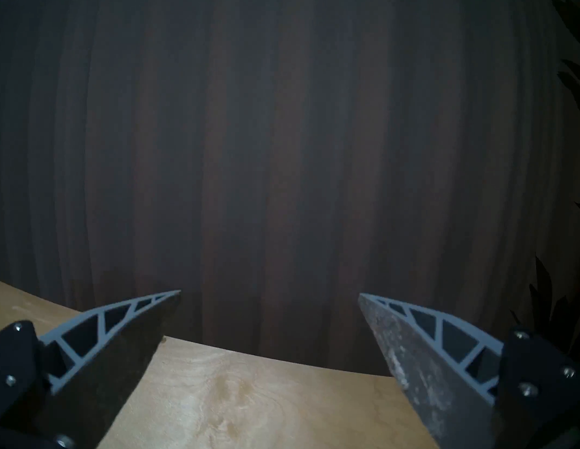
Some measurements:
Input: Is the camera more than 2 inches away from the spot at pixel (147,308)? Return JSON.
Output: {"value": true}
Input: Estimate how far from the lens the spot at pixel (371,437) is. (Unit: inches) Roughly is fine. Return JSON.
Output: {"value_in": 9}
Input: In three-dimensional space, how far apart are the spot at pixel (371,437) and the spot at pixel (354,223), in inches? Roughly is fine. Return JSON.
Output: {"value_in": 23}
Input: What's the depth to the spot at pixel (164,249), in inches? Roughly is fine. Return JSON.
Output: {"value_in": 35}
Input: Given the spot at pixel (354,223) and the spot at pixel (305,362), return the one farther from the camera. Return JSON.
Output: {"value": "spot at pixel (305,362)"}
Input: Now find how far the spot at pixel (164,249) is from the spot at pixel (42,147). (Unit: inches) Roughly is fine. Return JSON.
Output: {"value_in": 26}
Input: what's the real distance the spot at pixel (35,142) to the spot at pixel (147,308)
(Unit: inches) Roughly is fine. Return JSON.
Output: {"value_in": 51}
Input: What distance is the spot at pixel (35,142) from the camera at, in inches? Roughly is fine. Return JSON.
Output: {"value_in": 33}
